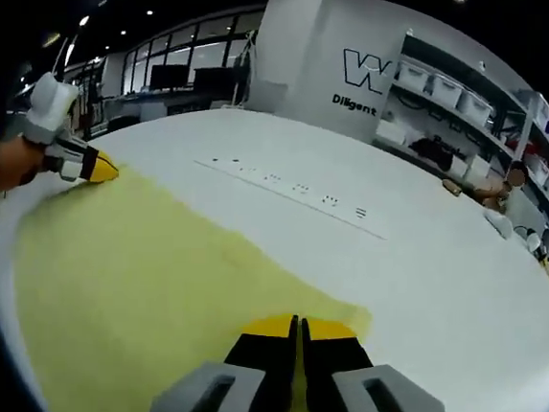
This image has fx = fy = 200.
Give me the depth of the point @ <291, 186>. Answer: About 0.9 feet.
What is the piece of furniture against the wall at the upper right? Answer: A shelving unit
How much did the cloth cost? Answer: The photo can't tell me that.
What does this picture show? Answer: Two robot grippers with yellow fingertips are at a yellow cloth on a white table, in a room with shelves and a wall sign.
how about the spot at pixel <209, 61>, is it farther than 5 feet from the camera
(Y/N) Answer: Y.
